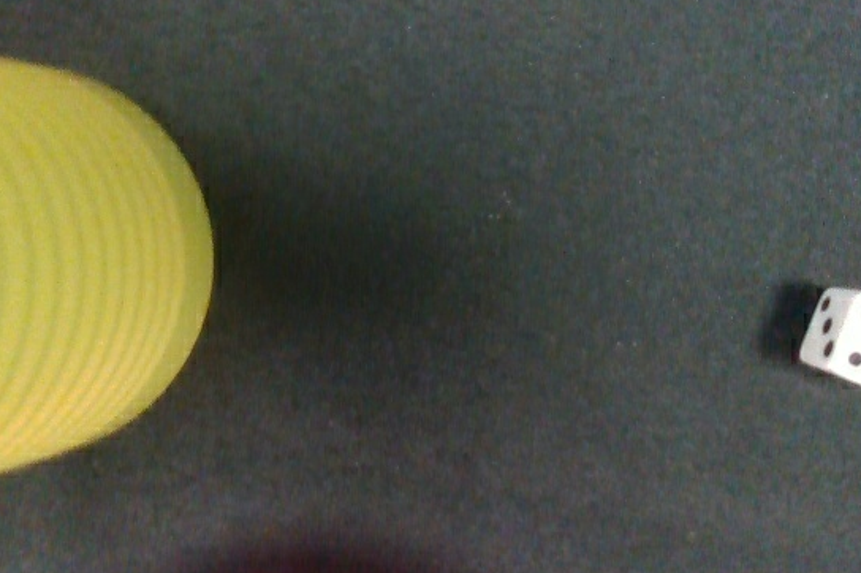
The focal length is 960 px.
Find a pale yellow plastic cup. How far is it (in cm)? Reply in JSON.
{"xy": [53, 233], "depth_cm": 12.8}
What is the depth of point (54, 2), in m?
0.19
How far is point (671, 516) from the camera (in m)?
0.19
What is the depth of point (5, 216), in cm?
11.8
